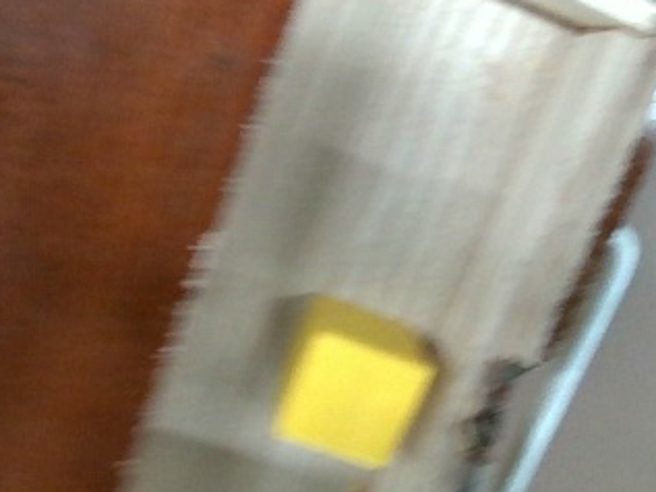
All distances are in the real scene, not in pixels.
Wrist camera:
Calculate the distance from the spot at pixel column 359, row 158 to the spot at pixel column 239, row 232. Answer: 0.061 m.
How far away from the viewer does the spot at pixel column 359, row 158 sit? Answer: 0.344 m.
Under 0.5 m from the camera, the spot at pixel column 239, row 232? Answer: Yep.
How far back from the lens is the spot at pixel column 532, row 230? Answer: 0.324 m.
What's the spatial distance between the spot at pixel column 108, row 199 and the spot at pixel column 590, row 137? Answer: 0.179 m.
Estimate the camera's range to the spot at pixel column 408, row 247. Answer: 0.354 m.
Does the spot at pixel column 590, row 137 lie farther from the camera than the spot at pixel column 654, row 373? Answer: Nope.
